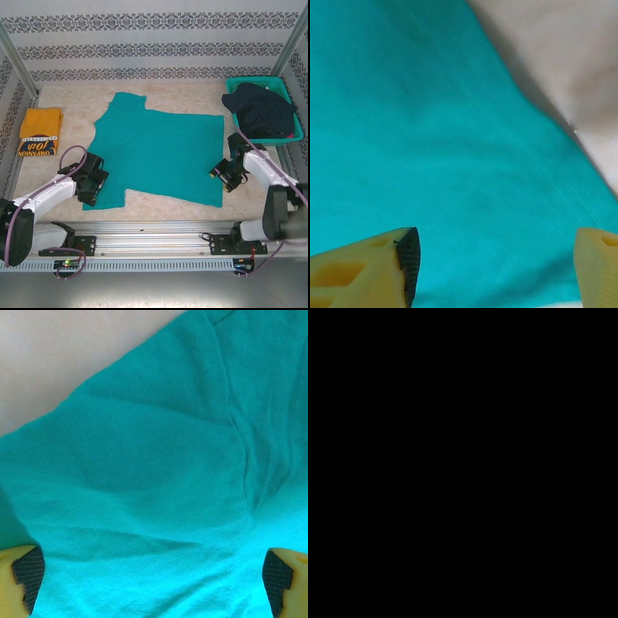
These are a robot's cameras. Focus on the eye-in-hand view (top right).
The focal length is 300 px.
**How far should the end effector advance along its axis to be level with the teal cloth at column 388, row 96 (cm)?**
~4.4 cm

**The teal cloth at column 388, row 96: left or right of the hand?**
left

